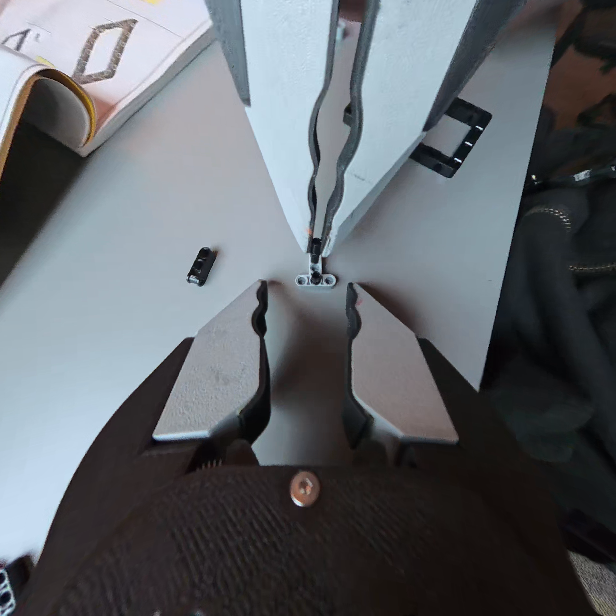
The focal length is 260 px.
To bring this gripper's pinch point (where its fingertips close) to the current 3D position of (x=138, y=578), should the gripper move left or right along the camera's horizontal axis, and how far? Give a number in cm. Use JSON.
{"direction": "left", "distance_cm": 2.6}

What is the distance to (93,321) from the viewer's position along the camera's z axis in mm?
150

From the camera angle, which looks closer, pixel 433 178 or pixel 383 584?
pixel 383 584

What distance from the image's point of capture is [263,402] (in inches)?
2.93

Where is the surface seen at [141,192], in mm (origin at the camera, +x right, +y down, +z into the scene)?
(-111, -76, 171)

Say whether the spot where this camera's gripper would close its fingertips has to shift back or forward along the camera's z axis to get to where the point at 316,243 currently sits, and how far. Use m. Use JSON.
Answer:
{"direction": "back", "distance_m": 0.024}

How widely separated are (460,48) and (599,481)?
22.1cm

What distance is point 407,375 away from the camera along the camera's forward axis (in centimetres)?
7.8

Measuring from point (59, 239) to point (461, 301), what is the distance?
25.2cm

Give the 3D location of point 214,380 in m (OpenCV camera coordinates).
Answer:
(-0.028, 0.022, 0.076)

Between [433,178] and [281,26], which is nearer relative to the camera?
[281,26]

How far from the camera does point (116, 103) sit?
18.2 centimetres

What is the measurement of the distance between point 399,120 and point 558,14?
0.28m

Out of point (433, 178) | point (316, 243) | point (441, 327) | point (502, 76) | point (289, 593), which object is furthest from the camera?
point (502, 76)

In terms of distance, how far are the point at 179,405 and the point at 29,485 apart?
137 millimetres

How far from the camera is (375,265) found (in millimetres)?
160

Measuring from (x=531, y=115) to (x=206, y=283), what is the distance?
0.844 ft

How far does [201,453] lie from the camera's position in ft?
0.20

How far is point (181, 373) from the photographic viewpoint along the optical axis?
79 millimetres

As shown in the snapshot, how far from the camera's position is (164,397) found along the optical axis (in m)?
0.07

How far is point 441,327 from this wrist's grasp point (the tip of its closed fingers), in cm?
8.2

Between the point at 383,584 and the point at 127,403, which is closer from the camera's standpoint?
the point at 383,584

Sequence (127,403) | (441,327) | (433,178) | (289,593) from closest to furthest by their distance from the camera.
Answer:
(289,593) < (127,403) < (441,327) < (433,178)

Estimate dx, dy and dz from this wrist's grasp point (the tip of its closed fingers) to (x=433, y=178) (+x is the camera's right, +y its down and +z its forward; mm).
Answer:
(85, -73, 22)

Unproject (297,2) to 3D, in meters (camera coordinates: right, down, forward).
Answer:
(-0.003, -0.080, 0.068)

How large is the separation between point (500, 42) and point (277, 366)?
0.985 feet

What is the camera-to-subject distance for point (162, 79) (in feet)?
0.63
